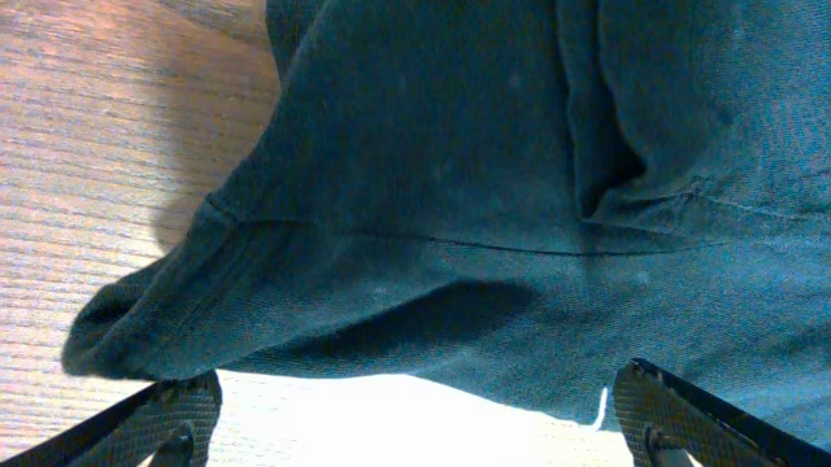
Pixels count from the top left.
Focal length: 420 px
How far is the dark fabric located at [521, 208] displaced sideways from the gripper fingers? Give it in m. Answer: Right by 0.028 meters
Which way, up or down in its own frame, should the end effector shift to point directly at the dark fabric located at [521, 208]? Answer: Up
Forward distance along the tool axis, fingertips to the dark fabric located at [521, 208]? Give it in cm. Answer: Roughly 3.3 centimeters
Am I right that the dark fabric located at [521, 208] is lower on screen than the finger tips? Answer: No
